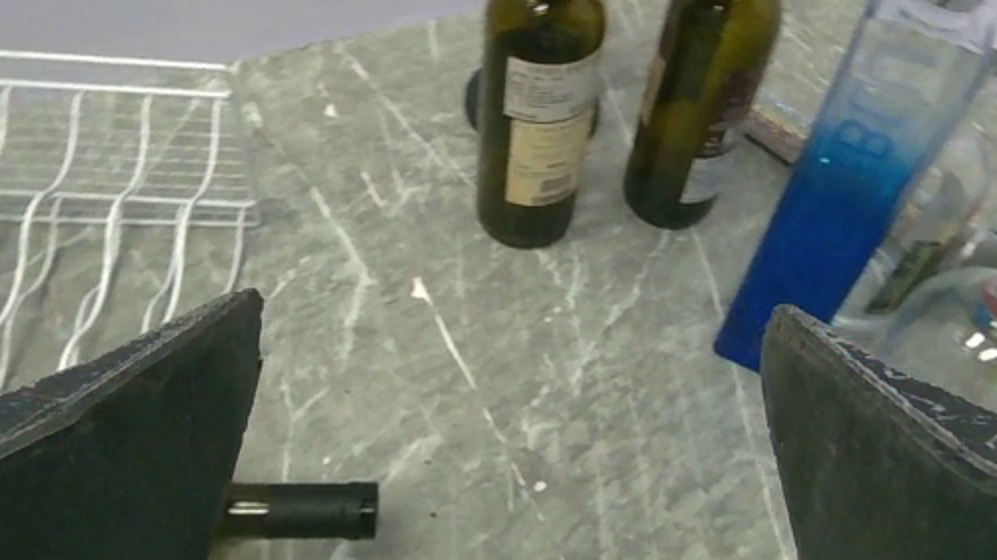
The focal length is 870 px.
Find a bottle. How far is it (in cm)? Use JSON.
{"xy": [726, 7], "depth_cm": 52.8}
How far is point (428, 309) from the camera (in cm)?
59.6
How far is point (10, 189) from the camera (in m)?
0.62
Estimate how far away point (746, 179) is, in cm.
71.7
